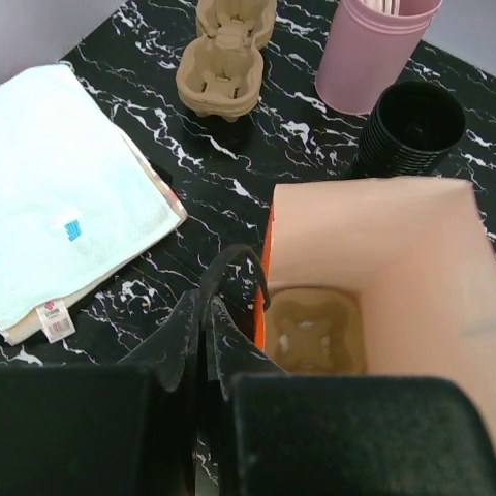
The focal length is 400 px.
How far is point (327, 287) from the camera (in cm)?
39.2
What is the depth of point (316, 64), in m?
0.601
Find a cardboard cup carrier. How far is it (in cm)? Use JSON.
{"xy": [313, 331], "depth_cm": 40.8}
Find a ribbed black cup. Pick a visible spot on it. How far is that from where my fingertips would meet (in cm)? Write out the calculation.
Where the fingertips would meet: pixel (206, 304), depth ~ 14.9 cm
Ribbed black cup: pixel (408, 129), depth ~ 45.2 cm
Forward = object depth - fingertip depth = 45.2 - 14.9 = 30.3 cm
Right of the fingertips ~ 22.5 cm
Down from the fingertips ~ -15.7 cm
Total distance = sqrt(forward**2 + right**2 + down**2) = sqrt(30.3**2 + 22.5**2 + (-15.7)**2) = 40.9 cm
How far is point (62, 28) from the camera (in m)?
0.572
